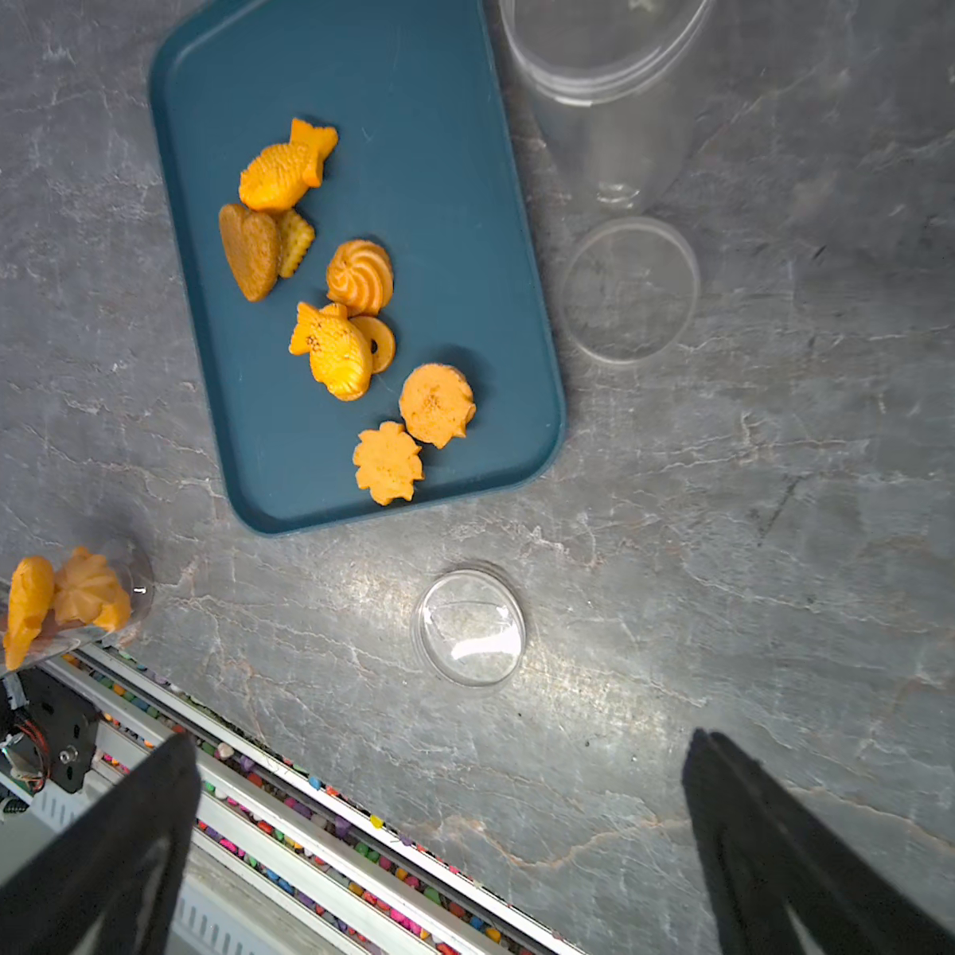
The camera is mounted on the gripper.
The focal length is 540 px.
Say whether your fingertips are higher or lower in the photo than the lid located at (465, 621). Lower
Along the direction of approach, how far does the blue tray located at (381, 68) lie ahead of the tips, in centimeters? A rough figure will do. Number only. 30
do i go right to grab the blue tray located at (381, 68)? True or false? False
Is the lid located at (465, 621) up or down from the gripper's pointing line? down
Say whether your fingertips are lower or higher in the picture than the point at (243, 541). Lower
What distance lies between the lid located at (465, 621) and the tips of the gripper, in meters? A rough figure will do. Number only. 0.21
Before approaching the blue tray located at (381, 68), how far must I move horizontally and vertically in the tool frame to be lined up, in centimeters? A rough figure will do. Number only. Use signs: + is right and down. [-4, -14]
